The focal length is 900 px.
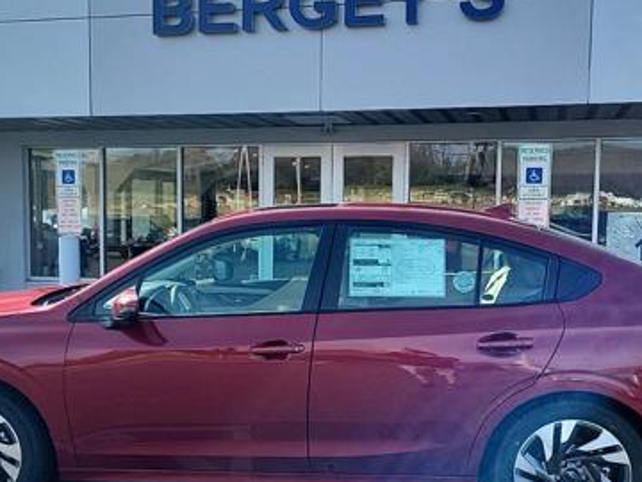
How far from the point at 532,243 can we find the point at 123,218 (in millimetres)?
9944

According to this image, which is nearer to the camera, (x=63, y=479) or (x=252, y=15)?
(x=63, y=479)

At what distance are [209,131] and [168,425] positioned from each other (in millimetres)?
8987

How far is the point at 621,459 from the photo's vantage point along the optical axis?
13.7 feet

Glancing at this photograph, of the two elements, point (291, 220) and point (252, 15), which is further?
point (252, 15)

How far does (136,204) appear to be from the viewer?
1345 centimetres

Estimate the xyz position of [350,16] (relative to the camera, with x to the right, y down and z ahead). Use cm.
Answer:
(33, -251, 1038)

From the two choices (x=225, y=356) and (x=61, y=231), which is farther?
(x=61, y=231)

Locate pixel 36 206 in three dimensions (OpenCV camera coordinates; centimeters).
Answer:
(-443, -54, 1400)

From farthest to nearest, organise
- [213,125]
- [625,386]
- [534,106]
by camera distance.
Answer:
[213,125] > [534,106] > [625,386]

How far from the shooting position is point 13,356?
14.6ft

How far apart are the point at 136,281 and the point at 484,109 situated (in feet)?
22.4

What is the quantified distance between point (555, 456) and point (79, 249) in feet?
31.0

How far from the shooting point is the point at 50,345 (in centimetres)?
445

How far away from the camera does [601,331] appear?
4.19 metres

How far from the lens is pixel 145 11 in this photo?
11.1 meters

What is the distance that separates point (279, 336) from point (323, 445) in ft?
1.86

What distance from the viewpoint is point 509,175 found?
1213cm

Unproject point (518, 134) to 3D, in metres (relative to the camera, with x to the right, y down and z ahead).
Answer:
(2.58, -1.38, 11.98)

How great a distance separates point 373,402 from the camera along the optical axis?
4213 millimetres

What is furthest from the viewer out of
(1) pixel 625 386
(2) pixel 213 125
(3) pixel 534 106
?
(2) pixel 213 125

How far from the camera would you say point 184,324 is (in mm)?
4419

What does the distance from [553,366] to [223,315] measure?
160 cm
